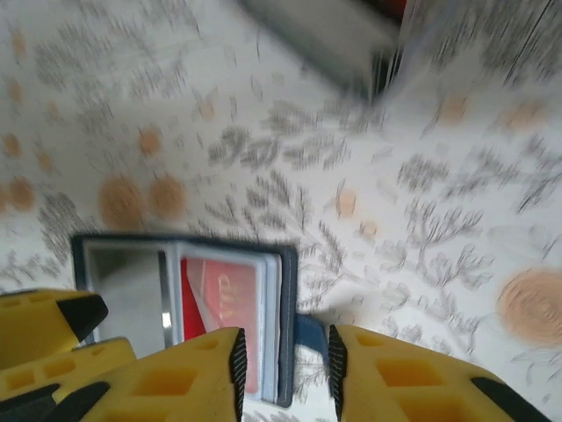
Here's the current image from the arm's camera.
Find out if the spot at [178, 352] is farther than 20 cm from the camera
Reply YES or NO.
NO
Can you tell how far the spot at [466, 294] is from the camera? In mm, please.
174
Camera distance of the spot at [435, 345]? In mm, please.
184
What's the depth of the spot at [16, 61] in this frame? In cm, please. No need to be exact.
26
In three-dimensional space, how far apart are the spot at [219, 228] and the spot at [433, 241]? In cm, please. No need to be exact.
13
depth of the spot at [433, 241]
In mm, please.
175
